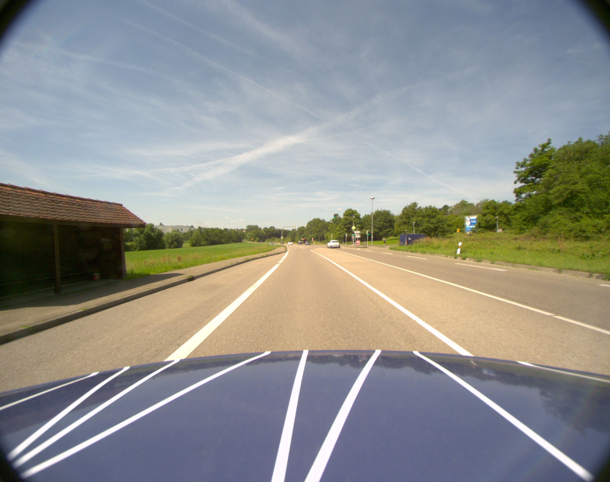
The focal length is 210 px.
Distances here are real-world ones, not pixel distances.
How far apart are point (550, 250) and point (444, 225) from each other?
181 ft

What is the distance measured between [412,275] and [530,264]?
539 centimetres

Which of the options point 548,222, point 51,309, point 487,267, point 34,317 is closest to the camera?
point 34,317

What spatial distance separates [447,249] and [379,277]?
49.5 ft

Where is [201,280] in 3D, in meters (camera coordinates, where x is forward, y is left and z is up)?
(9.86, 4.82, -1.70)

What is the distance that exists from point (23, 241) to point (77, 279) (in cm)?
193

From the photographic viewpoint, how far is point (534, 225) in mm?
24820

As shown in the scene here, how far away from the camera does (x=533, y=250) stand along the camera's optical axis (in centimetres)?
1281

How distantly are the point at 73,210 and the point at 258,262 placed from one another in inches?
478

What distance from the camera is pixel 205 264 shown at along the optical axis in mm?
15474

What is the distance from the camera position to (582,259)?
961 centimetres

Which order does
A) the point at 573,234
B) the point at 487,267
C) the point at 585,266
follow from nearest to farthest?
the point at 585,266 → the point at 487,267 → the point at 573,234

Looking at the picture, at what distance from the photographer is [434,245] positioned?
24.2 meters

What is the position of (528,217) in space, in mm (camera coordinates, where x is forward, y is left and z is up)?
(25768, -26800, 3164)

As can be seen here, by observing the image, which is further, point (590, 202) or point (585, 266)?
point (590, 202)

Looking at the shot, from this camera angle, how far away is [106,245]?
28.8ft

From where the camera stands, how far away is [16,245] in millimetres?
6987

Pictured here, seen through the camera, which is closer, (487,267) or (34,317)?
(34,317)

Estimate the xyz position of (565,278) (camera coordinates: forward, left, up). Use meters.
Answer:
(7.93, -9.59, -1.29)

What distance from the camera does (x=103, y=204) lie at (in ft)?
26.8

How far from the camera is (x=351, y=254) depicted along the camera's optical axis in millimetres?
24018

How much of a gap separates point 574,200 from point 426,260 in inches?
742

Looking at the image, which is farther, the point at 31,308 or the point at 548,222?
the point at 548,222
